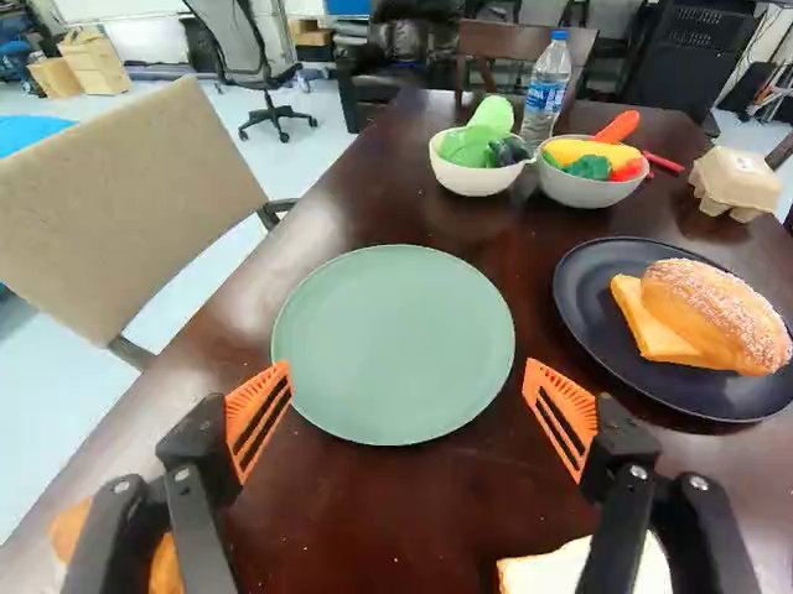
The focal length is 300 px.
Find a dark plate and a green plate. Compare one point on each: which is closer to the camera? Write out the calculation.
Dark plate: pixel (727, 396), depth ~ 27.4 cm
Green plate: pixel (394, 334), depth ~ 32.8 cm
Compare the depths: 27.4 < 32.8
Closer: dark plate
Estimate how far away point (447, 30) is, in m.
2.032
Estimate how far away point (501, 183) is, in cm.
47.9
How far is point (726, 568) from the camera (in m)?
0.074
